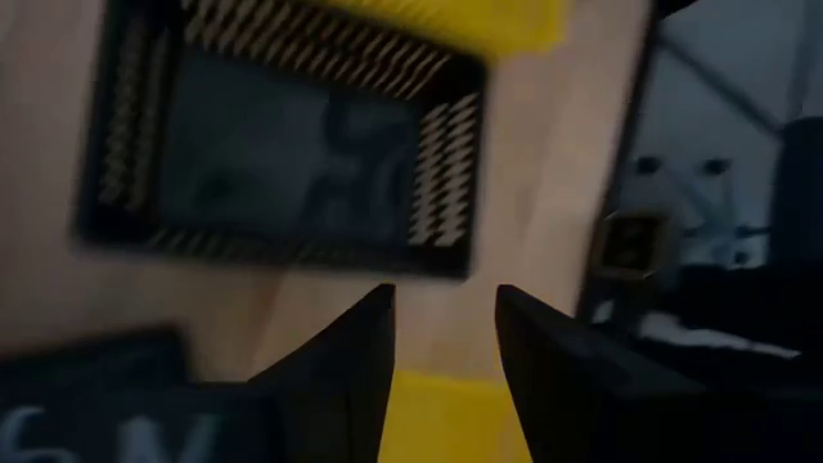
- The black basket near x=284, y=142 is to the right of the end effector, true?
= no
- Distance the end effector must still advance to draw even with the black basket near x=284, y=142 in meters? Leave out the unit.
= 0.125
